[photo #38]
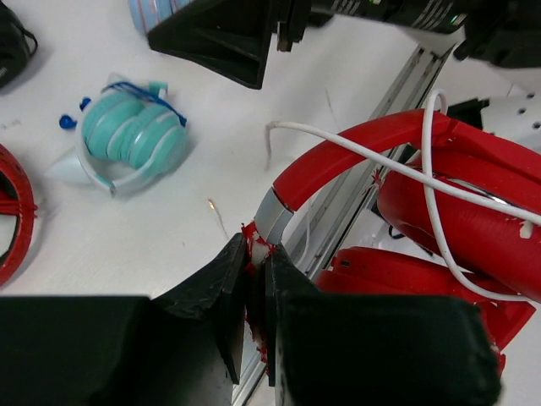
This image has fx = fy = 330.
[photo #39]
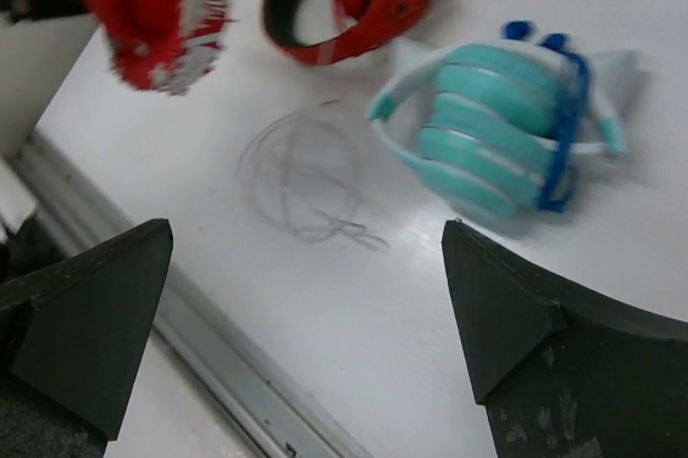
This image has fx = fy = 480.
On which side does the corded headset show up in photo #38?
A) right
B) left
B
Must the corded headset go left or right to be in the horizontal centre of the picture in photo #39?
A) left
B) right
A
